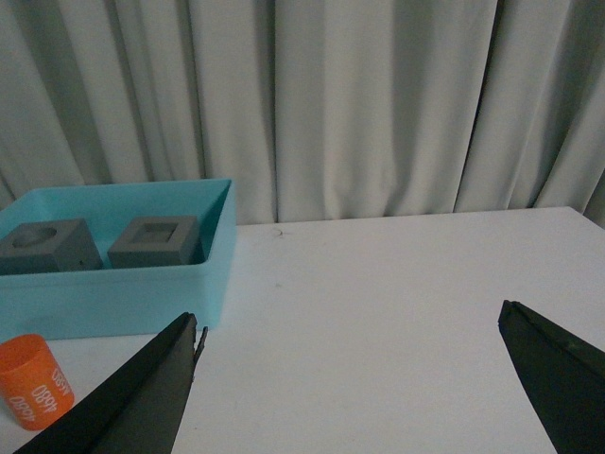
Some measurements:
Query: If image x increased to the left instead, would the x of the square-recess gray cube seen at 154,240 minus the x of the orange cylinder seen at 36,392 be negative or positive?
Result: Negative.
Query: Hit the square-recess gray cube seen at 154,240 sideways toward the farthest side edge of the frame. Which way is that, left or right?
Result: Right.
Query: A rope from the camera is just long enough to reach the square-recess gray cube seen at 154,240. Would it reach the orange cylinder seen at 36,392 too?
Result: Yes.
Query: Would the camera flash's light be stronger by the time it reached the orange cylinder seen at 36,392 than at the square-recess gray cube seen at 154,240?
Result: Yes.
